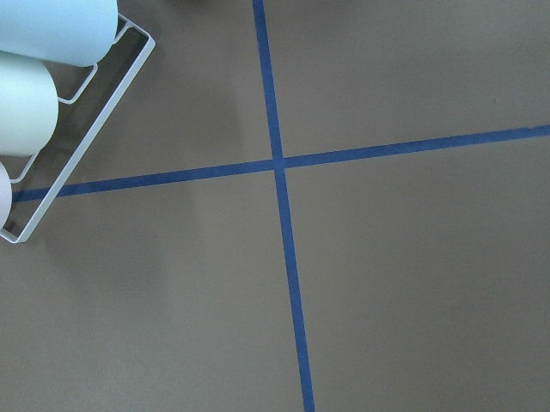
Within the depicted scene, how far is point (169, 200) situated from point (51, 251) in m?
0.122

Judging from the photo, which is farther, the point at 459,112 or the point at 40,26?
the point at 459,112

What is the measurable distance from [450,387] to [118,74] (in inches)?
16.74

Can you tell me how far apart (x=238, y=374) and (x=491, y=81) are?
1.179 feet

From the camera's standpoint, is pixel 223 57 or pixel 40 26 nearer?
pixel 40 26

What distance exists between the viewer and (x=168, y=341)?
14.78 inches

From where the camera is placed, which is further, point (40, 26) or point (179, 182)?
point (179, 182)

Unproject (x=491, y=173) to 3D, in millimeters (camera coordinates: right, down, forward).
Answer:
(200, -32, 369)

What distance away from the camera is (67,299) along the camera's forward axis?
376 mm

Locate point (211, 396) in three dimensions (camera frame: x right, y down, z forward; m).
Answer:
(-0.060, 0.177, 0.376)

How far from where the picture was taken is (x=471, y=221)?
37.0cm

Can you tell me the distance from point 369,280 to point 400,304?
37mm

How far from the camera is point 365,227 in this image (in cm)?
37.1

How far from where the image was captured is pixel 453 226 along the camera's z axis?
370 mm

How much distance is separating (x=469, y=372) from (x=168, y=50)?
16.21 inches

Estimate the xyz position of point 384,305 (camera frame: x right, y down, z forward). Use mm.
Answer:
(102, 90, 373)

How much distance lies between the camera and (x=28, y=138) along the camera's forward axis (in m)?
0.275

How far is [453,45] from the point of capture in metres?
0.367

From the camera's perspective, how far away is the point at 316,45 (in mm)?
369

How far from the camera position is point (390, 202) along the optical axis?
14.60 inches

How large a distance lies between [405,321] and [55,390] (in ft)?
1.104
